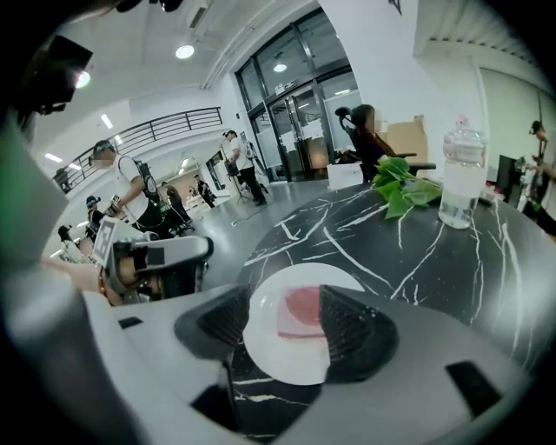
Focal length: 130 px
the depth at the spot at pixel <218, 157>?
=> 489 cm
Which is the closer of the two, the spot at pixel <295, 174> or the spot at pixel <308, 127>?
=> the spot at pixel <308, 127>
Which one is more in the foreground, the spot at pixel <322, 143> or the spot at pixel <346, 149>?
=> the spot at pixel <346, 149>
Which would the camera see as farther away: the spot at pixel <174, 193> or the spot at pixel <360, 136>?
=> the spot at pixel <174, 193>
What is the true 3D distance from the spot at pixel <346, 149> to the spot at pixel <308, 127>?
=> 134 cm
